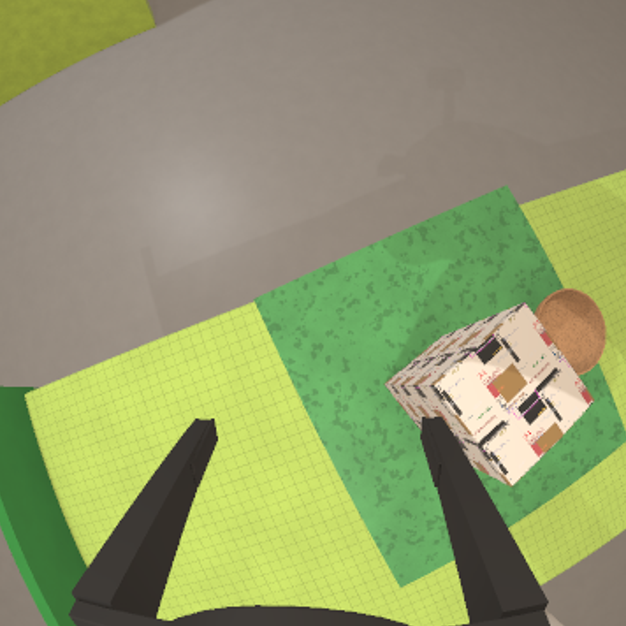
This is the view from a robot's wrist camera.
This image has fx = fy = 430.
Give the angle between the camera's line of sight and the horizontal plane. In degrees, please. 81°
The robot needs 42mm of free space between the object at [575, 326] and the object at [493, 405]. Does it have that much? yes
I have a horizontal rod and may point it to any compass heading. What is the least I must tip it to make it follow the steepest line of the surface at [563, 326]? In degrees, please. 0°
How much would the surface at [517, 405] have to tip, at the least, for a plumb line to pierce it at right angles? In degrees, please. 0°
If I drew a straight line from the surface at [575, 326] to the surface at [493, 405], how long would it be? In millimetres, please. 321mm
